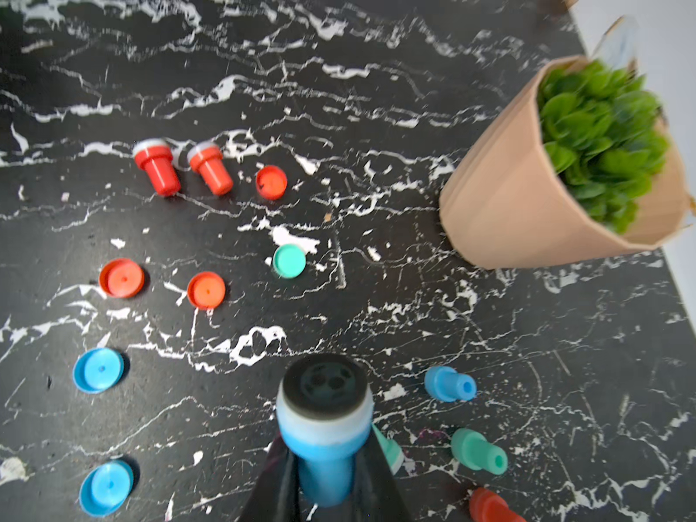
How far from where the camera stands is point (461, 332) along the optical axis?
0.278 metres

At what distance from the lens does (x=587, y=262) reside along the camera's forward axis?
0.351 metres

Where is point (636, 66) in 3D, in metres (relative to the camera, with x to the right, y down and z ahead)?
(0.388, -0.245, 0.424)

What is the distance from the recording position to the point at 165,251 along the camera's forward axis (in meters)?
0.212

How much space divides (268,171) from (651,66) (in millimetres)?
533

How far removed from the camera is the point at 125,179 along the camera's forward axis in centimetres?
21.6

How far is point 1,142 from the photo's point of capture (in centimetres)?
19.5

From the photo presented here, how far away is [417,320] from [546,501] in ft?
0.604

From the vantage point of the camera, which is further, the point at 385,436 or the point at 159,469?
the point at 385,436

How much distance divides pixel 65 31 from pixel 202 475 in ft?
1.121

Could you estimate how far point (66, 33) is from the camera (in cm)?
22.7

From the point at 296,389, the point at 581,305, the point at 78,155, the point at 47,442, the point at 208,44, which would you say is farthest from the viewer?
the point at 581,305

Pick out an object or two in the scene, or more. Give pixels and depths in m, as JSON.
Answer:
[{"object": "blue stamp", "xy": [324, 419], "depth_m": 0.071}]

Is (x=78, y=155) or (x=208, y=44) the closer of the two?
(x=78, y=155)

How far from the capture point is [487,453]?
222 millimetres

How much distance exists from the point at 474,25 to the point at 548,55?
0.121 meters

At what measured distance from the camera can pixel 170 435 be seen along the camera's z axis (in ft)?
0.614

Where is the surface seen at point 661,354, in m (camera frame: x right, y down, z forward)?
(0.357, 0.100, 0.356)
